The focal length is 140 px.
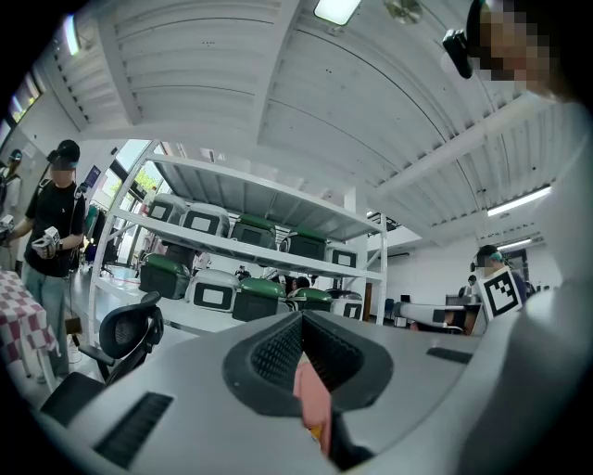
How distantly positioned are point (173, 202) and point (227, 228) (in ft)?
1.381

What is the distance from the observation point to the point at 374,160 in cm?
153.2

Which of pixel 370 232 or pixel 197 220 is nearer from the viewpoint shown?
pixel 197 220

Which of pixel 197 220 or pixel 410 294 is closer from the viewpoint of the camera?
pixel 197 220

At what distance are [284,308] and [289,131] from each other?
177.6cm

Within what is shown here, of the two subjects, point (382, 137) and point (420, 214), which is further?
point (420, 214)

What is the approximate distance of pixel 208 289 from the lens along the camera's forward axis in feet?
2.420

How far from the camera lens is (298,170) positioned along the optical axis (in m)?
1.661

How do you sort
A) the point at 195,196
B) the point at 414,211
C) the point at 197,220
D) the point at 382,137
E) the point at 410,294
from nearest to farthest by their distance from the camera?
the point at 197,220
the point at 195,196
the point at 382,137
the point at 414,211
the point at 410,294

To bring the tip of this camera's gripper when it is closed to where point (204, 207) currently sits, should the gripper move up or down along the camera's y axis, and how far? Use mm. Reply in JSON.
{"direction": "up", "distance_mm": 265}

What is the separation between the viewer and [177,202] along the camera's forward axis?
2.476ft

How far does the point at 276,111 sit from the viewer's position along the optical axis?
46.30 inches

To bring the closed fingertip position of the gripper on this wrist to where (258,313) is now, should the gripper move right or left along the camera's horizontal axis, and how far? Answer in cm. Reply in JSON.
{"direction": "left", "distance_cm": 22.9}

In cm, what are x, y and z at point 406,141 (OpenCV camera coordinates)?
(121.7, -110.0, 115.7)

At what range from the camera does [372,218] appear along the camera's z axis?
4.320 metres

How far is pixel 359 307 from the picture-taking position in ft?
3.449

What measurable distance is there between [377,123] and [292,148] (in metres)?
1.042

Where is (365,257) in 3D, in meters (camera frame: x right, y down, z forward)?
(0.681, 0.191, 1.337)

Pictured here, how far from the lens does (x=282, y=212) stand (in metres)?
1.196

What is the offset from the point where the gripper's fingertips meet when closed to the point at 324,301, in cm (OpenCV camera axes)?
(17.3, 38.3, 79.7)

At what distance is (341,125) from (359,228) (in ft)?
3.703

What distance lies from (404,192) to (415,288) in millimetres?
3121

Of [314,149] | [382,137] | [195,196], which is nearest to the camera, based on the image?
[195,196]

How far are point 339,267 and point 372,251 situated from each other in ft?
12.319

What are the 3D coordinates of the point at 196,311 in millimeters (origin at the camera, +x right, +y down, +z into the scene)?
(-571, 409, 633)

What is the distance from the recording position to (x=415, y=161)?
134.4cm

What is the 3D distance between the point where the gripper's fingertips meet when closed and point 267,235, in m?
0.831
